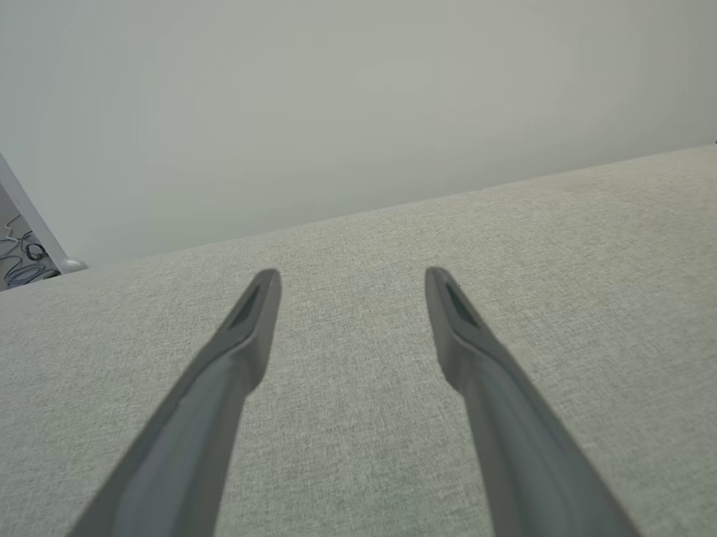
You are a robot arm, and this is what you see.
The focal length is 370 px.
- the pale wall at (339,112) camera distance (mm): 514
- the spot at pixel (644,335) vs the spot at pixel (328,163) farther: spot at pixel (328,163)
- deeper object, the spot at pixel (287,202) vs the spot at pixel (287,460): spot at pixel (287,202)
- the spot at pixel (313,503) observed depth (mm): 152
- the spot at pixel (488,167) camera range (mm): 597
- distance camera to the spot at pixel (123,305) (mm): 275
